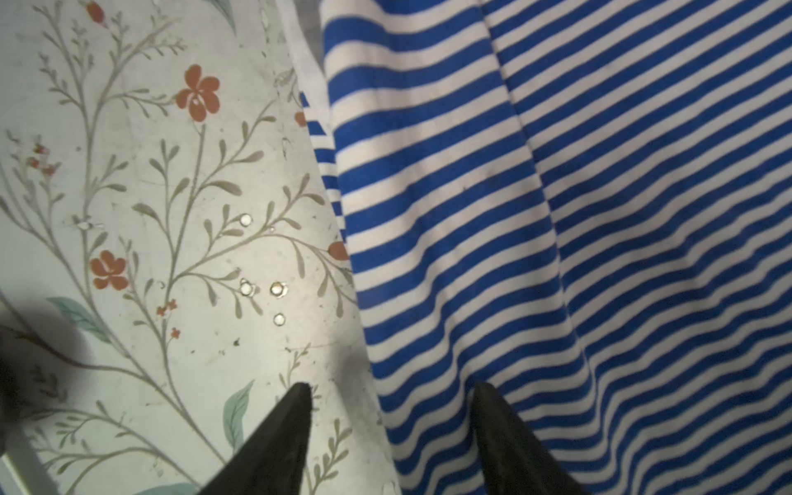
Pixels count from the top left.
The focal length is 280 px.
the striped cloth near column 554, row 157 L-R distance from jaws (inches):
2.4 to the right
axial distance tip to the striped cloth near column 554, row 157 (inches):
1.9
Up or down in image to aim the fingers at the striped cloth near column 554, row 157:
up
